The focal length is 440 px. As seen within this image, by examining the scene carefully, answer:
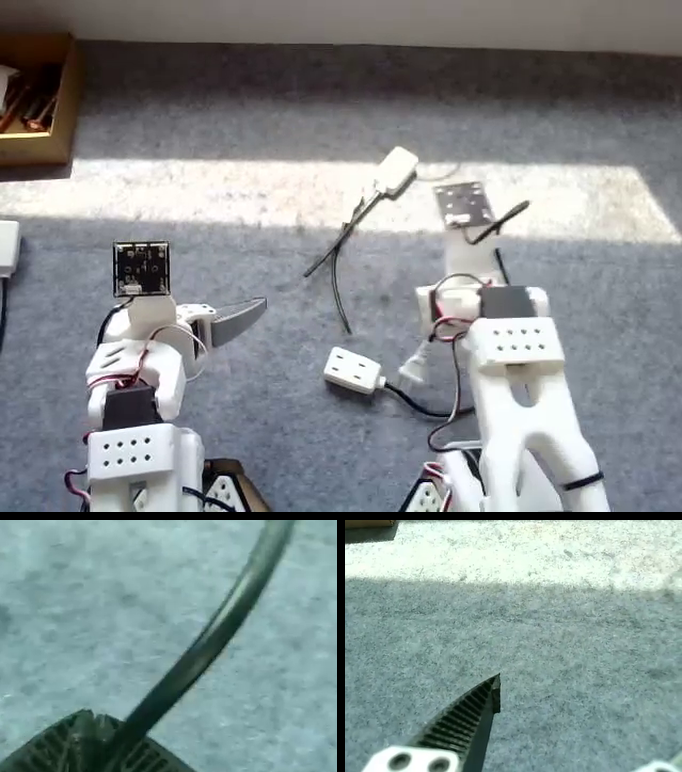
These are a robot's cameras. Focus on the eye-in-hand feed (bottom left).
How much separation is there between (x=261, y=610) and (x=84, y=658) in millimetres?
71

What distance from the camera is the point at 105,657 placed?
0.169m

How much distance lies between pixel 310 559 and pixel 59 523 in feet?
0.318

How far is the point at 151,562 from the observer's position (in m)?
0.168

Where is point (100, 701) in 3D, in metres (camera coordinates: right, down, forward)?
(-0.026, 0.022, 0.170)

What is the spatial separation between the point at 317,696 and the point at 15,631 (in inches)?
4.74

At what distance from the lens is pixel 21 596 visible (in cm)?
16.3

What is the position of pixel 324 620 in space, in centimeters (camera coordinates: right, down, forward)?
(6.1, -1.0, 17.8)

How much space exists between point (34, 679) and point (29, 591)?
0.034 metres

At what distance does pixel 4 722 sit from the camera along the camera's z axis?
0.167 meters

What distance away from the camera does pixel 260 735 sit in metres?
0.179

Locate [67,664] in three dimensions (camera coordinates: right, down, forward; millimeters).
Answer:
(-39, 7, 168)

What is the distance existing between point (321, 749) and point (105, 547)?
116mm

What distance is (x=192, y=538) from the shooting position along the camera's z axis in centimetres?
16.9

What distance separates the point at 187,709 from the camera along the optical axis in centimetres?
17.4

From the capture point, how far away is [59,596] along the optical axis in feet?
0.540

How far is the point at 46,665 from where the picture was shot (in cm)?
16.7

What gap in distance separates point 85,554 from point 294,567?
0.081 meters
